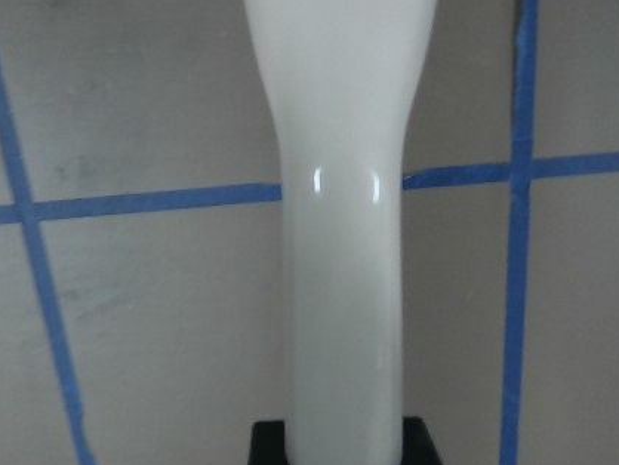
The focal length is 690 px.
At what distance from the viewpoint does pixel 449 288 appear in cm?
34.9

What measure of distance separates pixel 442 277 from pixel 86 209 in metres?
0.178

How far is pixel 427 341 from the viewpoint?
36.2cm

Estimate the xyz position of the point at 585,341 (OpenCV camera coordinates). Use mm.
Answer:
(142, 56, 362)

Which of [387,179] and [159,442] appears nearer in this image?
[387,179]

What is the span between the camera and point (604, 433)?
38.6 centimetres

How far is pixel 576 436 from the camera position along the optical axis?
1.270 feet

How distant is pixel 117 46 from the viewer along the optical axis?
0.299 metres

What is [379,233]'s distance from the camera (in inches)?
4.98

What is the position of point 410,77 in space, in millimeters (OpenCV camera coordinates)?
(19, -30, 132)

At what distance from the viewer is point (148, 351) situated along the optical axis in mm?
363

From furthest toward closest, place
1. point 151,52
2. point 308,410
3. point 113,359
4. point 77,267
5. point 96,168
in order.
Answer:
point 113,359 > point 77,267 > point 96,168 > point 151,52 > point 308,410

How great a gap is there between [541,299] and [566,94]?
0.105m

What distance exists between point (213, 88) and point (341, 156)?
19.4cm

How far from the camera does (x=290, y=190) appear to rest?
0.129 m

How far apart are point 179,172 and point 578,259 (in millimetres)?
198

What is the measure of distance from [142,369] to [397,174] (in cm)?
27.2

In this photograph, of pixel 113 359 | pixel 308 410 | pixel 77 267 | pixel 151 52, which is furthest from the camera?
pixel 113 359

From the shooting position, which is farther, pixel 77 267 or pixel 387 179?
pixel 77 267

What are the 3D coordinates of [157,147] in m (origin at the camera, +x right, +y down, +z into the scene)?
(-0.071, -0.040, 0.317)

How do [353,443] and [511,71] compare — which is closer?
[353,443]

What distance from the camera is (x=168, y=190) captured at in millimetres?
326

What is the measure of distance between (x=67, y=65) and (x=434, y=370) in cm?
23.8
